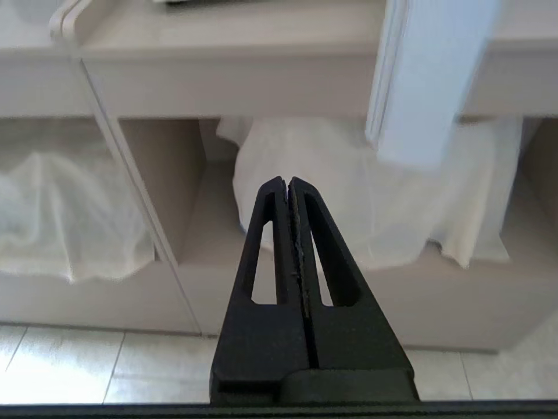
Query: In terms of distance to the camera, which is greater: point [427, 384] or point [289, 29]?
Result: point [427, 384]
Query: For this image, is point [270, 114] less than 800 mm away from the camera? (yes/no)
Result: yes
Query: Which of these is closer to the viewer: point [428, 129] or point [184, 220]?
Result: point [428, 129]
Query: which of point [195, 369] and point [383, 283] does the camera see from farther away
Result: point [195, 369]
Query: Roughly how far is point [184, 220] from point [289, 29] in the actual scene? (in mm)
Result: 519 mm
